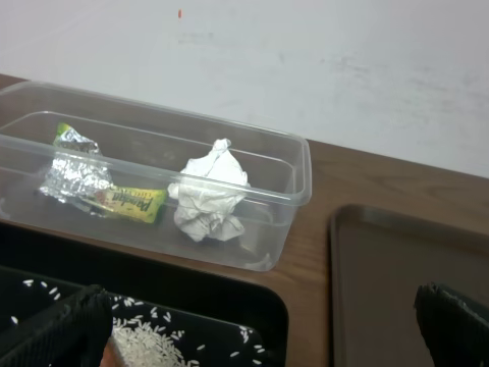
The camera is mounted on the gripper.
### I need to know whether the white tissue is less than 50 cm from the hand's fingertips.
yes

### So is the brown tray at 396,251 left of the fingers, or right of them? Use a full sentence.
To line up with the brown tray, the gripper must shift right.

### Given the gripper's current pointing direction, how far ahead of the fingertips is the brown tray? Use a full sentence.
The approach depth from the fingertips to the brown tray is about 24.2 cm.

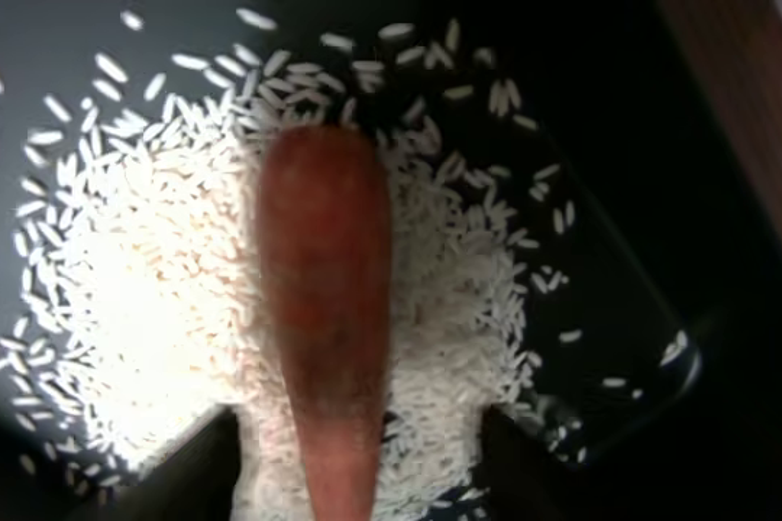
### I need to know whether the carrot is less than 10 cm from the hand's fingertips.
yes

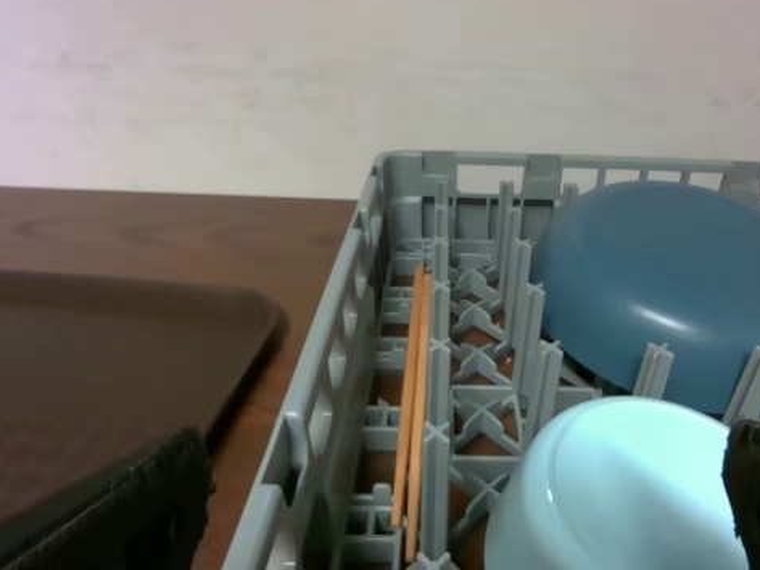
### I need to know whether the light blue bowl at 673,266 is less than 50 cm from the hand's fingertips.
yes

